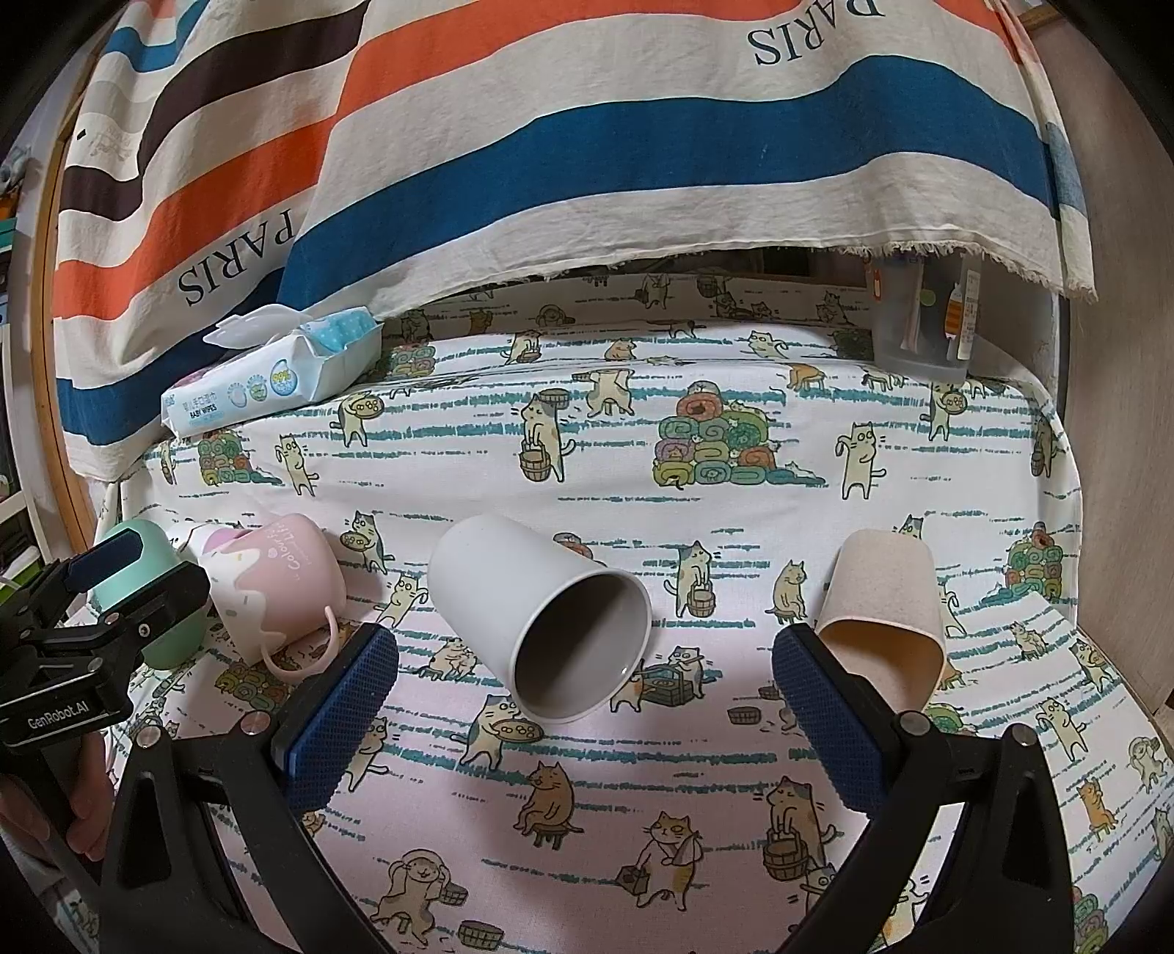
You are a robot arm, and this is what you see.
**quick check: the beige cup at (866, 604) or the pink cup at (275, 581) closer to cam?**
The beige cup

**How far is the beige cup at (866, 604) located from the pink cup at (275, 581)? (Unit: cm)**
32.6 centimeters

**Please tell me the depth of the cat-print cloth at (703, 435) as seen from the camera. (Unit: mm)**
254 millimeters

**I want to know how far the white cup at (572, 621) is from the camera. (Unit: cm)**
25.6 centimeters

